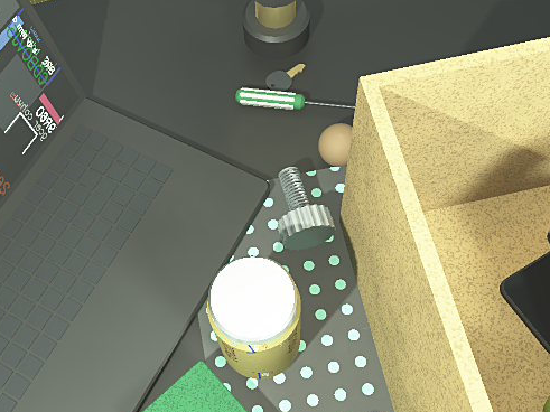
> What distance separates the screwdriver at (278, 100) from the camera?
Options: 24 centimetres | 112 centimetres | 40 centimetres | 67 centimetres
67 centimetres
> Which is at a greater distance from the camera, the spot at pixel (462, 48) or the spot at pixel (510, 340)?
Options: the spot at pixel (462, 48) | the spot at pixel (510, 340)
the spot at pixel (462, 48)
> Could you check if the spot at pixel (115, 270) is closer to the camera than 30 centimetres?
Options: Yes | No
No
